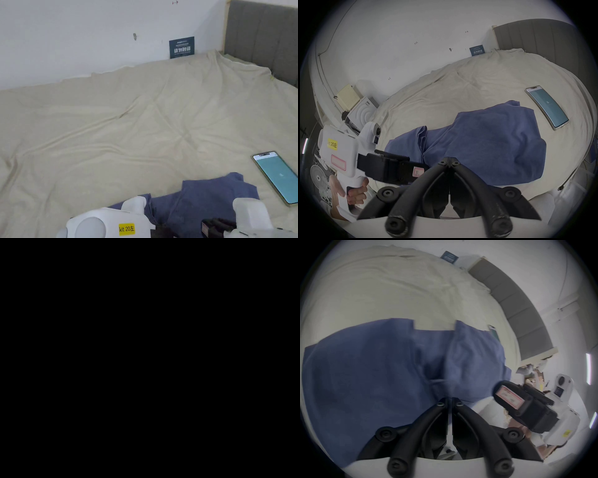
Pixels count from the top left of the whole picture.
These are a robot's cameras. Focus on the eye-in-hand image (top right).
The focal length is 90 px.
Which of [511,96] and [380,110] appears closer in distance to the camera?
[511,96]

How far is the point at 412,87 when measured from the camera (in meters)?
0.743

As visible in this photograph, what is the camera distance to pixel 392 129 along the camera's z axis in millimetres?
380

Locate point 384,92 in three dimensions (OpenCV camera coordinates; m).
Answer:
(-1.141, -0.460, 1.236)

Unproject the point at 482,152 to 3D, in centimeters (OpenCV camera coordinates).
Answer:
(5.3, 5.2, 12.8)

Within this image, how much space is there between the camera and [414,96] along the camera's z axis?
1.724ft

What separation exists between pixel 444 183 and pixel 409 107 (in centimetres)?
44.6

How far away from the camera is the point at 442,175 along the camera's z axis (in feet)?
0.225

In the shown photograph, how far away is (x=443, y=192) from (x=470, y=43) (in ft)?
4.077

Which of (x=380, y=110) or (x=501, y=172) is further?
(x=380, y=110)

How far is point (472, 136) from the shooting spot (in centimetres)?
15.2

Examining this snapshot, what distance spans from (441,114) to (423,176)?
0.245 meters

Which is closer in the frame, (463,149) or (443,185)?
(443,185)

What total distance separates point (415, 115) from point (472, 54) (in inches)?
40.56

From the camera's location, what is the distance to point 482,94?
0.911 feet

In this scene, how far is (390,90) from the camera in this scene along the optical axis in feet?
3.975

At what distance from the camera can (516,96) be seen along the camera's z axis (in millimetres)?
210
